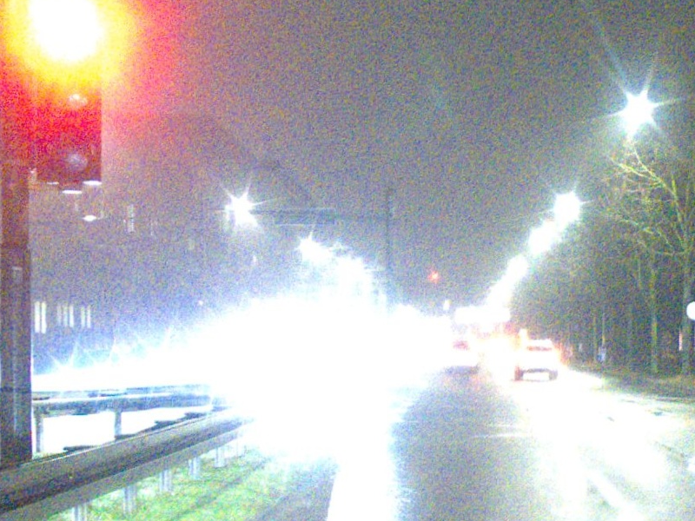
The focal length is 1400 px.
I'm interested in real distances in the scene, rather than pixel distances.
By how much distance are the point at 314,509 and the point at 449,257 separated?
95.8ft

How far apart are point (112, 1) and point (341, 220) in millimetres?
37102

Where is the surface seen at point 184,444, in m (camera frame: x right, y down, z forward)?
(-1.28, 1.38, 11.23)

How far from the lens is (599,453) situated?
19189 mm

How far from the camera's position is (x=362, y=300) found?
4234 cm

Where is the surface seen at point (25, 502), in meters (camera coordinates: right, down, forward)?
(-1.58, 1.14, 7.12)

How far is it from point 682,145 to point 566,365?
35.8 ft

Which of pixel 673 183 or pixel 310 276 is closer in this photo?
pixel 310 276

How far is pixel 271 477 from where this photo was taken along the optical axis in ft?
47.1

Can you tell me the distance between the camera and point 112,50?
908 centimetres

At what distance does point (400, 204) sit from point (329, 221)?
4.23 meters

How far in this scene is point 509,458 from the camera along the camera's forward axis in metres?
18.7

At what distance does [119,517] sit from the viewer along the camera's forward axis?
427 inches

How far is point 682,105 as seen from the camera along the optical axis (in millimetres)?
57540

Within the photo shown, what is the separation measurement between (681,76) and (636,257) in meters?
9.82

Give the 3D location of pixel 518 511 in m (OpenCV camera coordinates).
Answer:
(1.63, 2.30, 13.27)

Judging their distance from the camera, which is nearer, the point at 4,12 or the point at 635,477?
the point at 4,12

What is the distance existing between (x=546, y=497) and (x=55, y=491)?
7573 mm

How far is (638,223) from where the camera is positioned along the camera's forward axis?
56.4m

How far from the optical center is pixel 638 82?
58556 mm

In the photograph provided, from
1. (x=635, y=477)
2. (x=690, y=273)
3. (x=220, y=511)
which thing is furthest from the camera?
(x=690, y=273)

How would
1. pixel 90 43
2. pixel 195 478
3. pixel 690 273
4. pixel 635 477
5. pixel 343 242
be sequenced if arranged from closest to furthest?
pixel 90 43 → pixel 195 478 → pixel 635 477 → pixel 343 242 → pixel 690 273

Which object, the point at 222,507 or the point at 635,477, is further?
the point at 635,477
